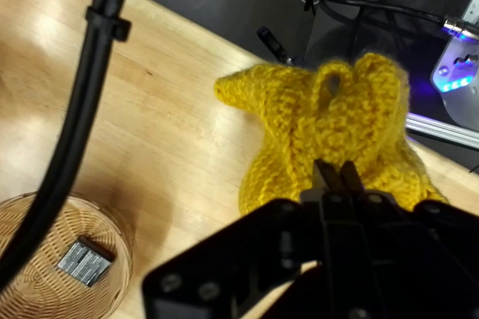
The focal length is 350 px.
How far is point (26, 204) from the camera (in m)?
0.35
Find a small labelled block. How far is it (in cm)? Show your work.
Location: (84, 261)
Endpoints: (69, 250), (104, 273)
Size in the image = sqrt((104 - 69)**2 + (273 - 250)**2) = 42 px
Actual size ~ 4.6 cm
Depth = focal length * actual size / size in the image = 350 * 4.6 / 42 = 38.3 cm
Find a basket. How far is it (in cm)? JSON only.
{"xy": [125, 248], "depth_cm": 34.4}
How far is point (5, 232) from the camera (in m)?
0.38
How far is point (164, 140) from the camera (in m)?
0.41
